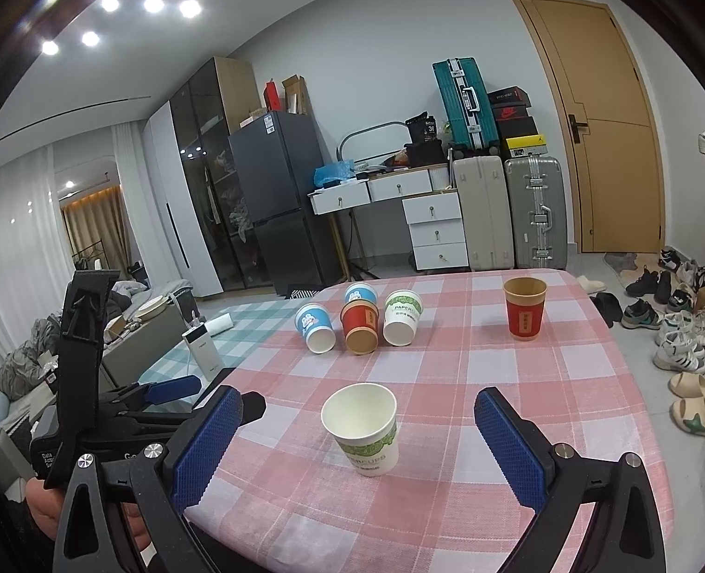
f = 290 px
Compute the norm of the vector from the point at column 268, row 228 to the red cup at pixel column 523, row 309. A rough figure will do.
2088 mm
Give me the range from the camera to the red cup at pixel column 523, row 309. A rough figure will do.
367 mm
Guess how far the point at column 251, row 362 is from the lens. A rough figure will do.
553 mm
